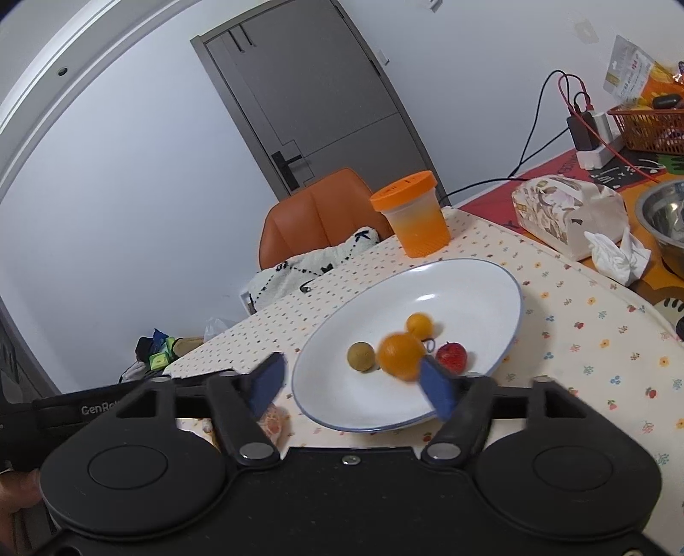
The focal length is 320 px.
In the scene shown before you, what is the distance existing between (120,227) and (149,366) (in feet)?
2.921

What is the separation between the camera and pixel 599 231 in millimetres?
236

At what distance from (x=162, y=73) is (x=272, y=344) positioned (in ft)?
6.207

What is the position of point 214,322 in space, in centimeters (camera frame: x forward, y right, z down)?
(164.4, -74.8, 21.7)

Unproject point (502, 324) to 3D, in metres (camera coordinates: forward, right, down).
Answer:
(0.218, 0.112, 0.031)

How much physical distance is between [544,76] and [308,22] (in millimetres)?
1441

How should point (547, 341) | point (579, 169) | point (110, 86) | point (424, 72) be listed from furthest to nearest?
point (110, 86)
point (424, 72)
point (579, 169)
point (547, 341)

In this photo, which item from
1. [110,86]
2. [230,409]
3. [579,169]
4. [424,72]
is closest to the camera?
[230,409]

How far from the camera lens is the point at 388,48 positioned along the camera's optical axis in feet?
4.254

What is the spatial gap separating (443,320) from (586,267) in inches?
5.76

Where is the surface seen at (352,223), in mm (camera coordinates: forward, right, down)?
(982, 5, -183)

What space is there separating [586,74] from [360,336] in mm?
781

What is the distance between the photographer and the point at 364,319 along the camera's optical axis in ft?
1.098

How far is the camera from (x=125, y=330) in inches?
69.95

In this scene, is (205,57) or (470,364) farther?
(205,57)

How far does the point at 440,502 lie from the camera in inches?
1.69

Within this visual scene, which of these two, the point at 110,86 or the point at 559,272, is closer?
the point at 559,272

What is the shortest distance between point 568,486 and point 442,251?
41.6cm

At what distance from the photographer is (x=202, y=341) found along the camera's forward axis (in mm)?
1740

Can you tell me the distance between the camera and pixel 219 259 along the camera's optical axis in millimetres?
1750

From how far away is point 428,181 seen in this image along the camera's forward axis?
41.3cm

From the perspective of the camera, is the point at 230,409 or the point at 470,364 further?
the point at 470,364

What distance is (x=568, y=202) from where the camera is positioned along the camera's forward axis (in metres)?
0.249
